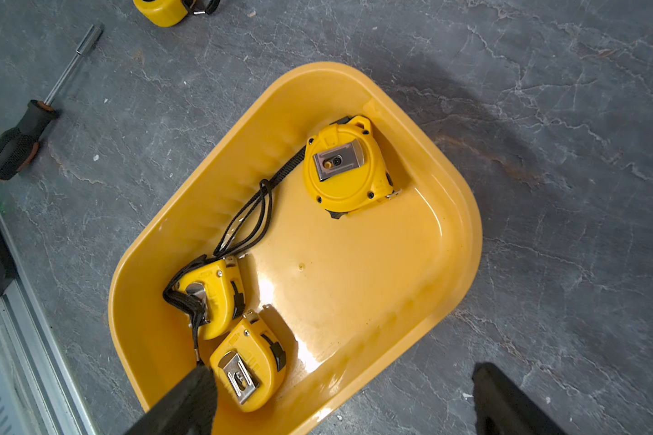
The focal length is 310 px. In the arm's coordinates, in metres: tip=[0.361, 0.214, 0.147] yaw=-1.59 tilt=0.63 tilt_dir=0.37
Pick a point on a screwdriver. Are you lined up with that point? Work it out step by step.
Screwdriver: at (33, 128)
Spot straight below the gripper: (391, 315)
Error right in the image ≈ -0.391 m
Error up in the image ≈ 0.167 m
Image right, in the arm's axes = (cos(yaw), sin(yaw)) = (cos(-1.59), sin(-1.59)) = (-0.019, -1.000)
Image up, in the arm's axes = (-sin(yaw), cos(yaw)) = (1.000, -0.019)
Move = error right × image right + error up × image up = -0.391 × (-0.019, -1.000) + 0.167 × (1.000, -0.019) = (0.174, 0.388) m
Goal = tip + move = (0.361, 0.214) + (0.174, 0.388) = (0.535, 0.602) m
Distance to move = √(0.174² + 0.388²) = 0.425 m
Lined up (within 0.02 m)? 0.425 ≥ 0.02, so no
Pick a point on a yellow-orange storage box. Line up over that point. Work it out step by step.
Yellow-orange storage box: at (359, 274)
Spot straight below the gripper: (391, 315)
Error right in the image ≈ -0.025 m
Error up in the image ≈ 0.026 m
Image right, in the arm's axes = (cos(yaw), sin(yaw)) = (cos(-1.59), sin(-1.59)) = (-0.019, -1.000)
Image up, in the arm's axes = (-sin(yaw), cos(yaw)) = (1.000, -0.019)
Move = error right × image right + error up × image up = -0.025 × (-0.019, -1.000) + 0.026 × (1.000, -0.019) = (0.026, 0.025) m
Goal = tip + move = (0.361, 0.214) + (0.026, 0.025) = (0.387, 0.239) m
Distance to move = √(0.026² + 0.025²) = 0.036 m
Lined up before the move (within 0.02 m)? 0.036 ≥ 0.02, so no
